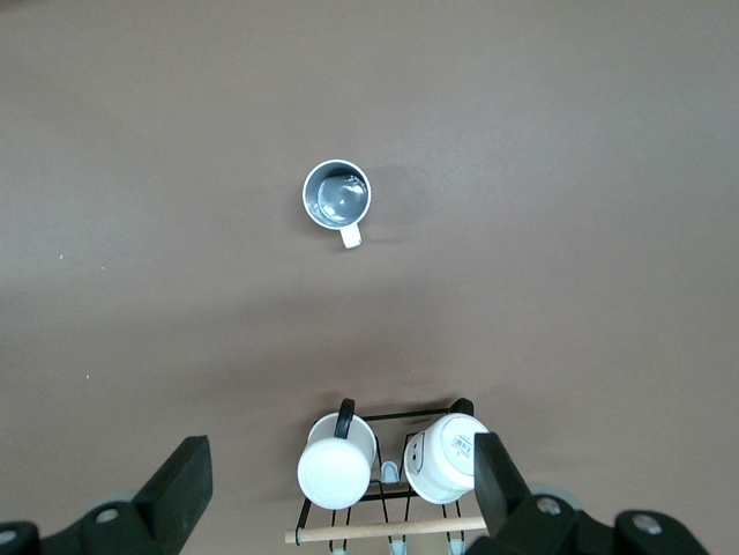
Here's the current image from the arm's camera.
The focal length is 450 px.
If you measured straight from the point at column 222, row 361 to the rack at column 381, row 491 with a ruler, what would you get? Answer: Around 0.302 m, point to point.
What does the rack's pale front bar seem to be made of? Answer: Light wood
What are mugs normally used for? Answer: Drinking hot beverages
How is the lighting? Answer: The lighting is soft and somewhat dim, with faint shadows and a mild sheen on the surface.
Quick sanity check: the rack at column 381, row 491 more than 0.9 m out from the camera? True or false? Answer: false
